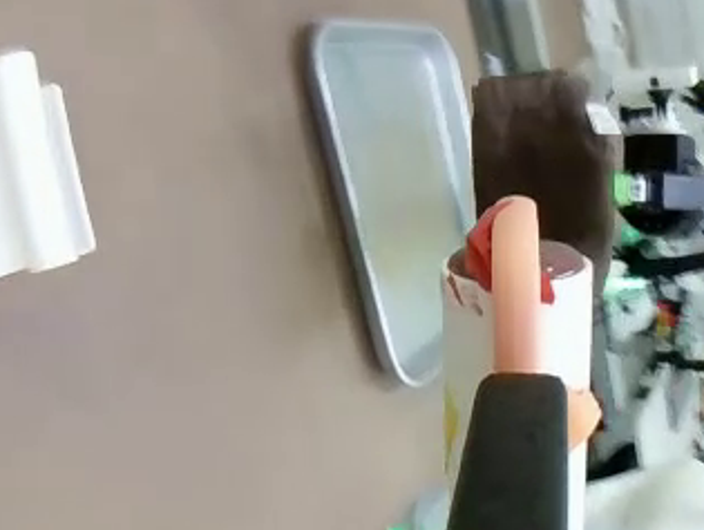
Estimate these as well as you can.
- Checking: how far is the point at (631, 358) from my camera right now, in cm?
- Somewhere near 217.0cm.
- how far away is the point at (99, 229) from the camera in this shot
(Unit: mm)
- It's roughly 515mm from the lens.
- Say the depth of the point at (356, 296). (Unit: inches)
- Around 29.8in.
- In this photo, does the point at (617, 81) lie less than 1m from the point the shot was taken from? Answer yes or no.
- No.
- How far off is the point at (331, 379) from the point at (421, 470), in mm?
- I'd say 178mm.
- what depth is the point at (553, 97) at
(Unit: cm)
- The depth is 55.5cm.
